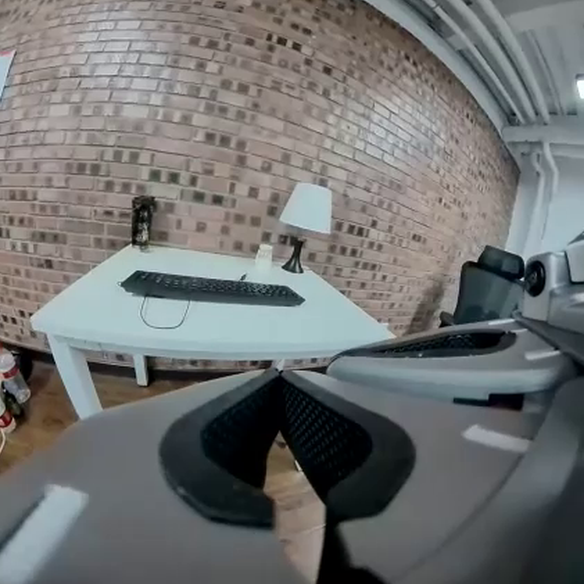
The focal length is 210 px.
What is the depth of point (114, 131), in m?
0.613
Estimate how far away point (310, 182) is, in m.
0.915
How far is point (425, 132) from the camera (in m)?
1.001
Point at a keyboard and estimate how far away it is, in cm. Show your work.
Pixel: (211, 289)
Opposite edges: (122, 281), (302, 299)
Span in the image = √((302 - 122)² + (299 - 281)²) = 181 px
Actual span ≈ 44.7 cm
Distance from the camera = focal length · actual span / span in the image = 210 · 44.7 / 181 = 51.9 cm
